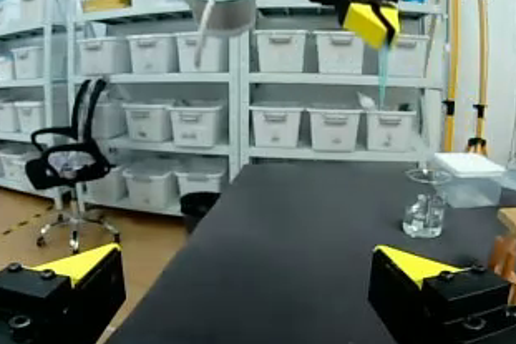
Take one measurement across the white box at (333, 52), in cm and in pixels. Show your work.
Real size ≈ 24.7 cm
Edge pixels: (317, 52), (362, 52)
Size in the image = 362 − 317 = 45 px
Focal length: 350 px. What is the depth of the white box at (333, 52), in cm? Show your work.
Depth = focal length × real size / size in the image = 350 × 24.7 / 45 = 192.1 cm
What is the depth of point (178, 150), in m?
2.04
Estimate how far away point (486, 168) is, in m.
0.49
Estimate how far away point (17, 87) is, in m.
2.61
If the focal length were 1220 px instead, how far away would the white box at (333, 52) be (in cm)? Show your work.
Depth = focal length × real size / size in the image = 1220 × 24.7 / 45 = 669.6 cm
